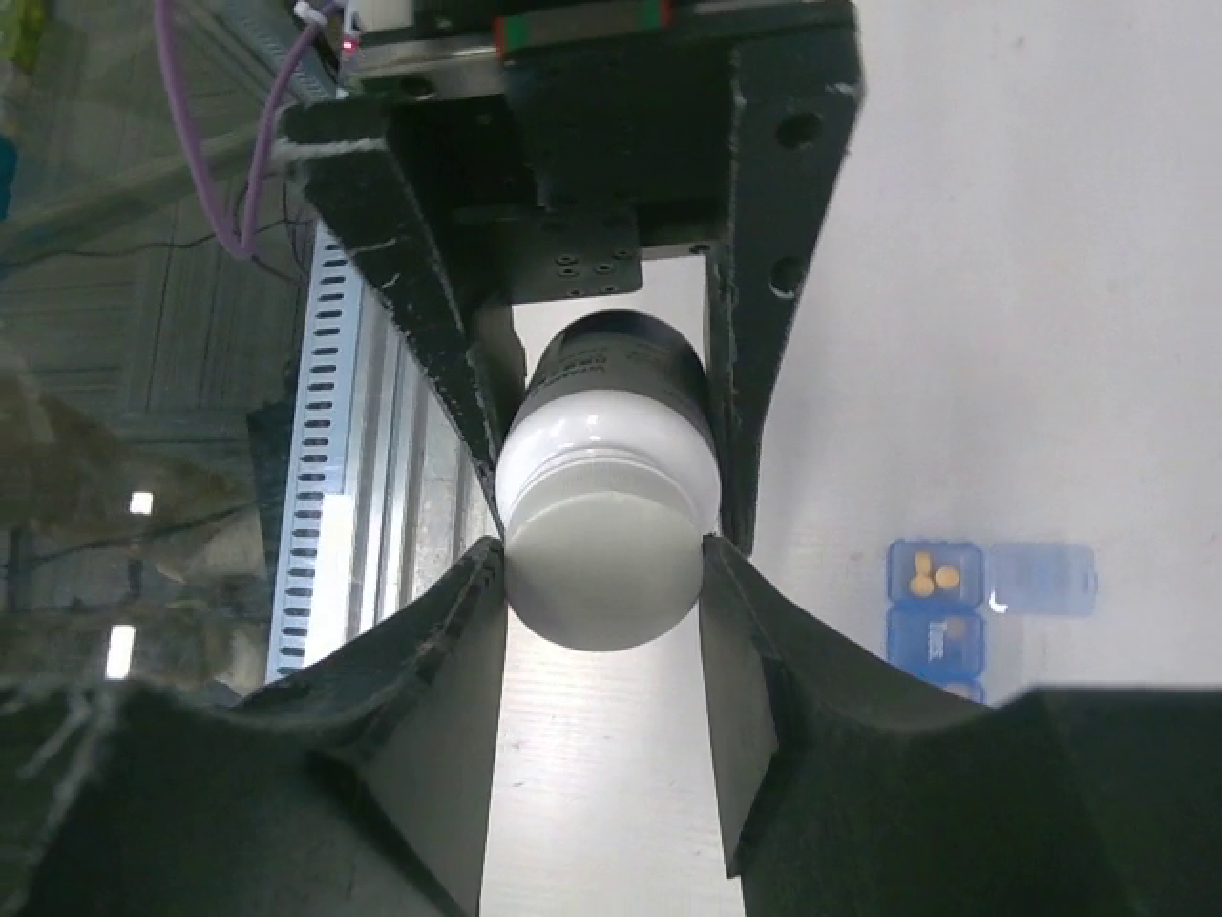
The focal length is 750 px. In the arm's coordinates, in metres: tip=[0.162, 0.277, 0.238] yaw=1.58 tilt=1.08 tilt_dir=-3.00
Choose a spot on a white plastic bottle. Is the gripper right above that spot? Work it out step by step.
White plastic bottle: at (608, 482)
Where the gripper would land: (606, 551)
Error right in the picture ≈ 0.004 m
Error up in the picture ≈ 0.011 m
Picture right, in the arm's axes = (cos(yaw), sin(yaw)) = (cos(1.58), sin(1.58)) = (-0.009, 1.000)
Picture up, in the arm's axes = (-sin(yaw), cos(yaw)) = (-1.000, -0.009)
Move = error right · picture right + error up · picture up = 0.004 · (-0.009, 1.000) + 0.011 · (-1.000, -0.009) = (-0.011, 0.004) m
Goal = tip + move = (0.162, 0.277) + (-0.011, 0.004) = (0.151, 0.281) m
Length of the move = √((-0.011)² + 0.004²) = 0.012 m
Lined up (within 0.02 m)? 0.012 < 0.02, so yes
